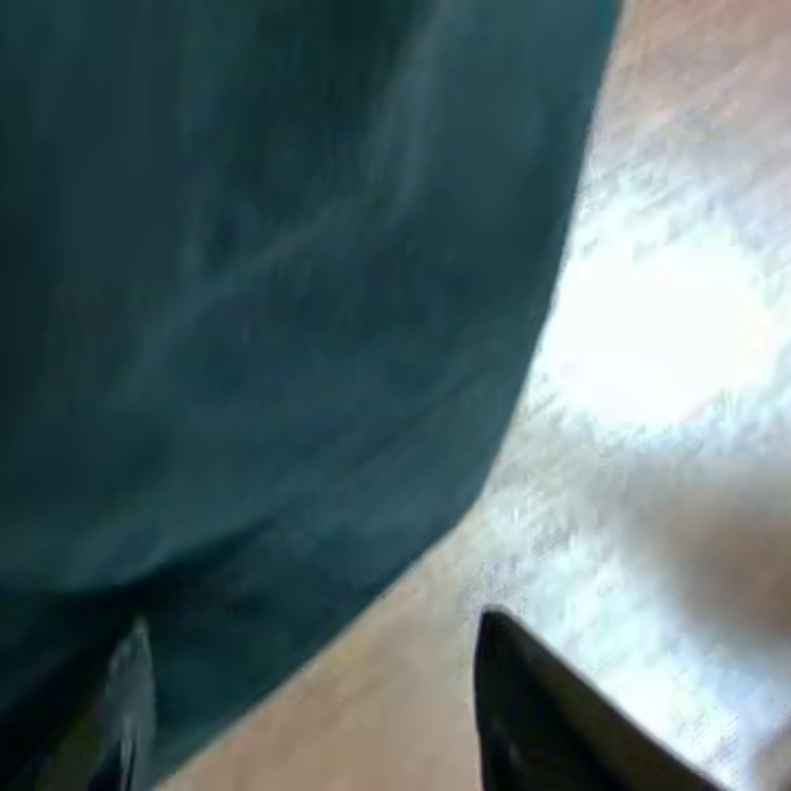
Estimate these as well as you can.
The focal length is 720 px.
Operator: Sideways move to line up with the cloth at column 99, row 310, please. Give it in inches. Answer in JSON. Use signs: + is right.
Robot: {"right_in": -1.4}
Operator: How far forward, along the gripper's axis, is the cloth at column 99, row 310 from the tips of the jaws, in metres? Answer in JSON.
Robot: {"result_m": 0.039}
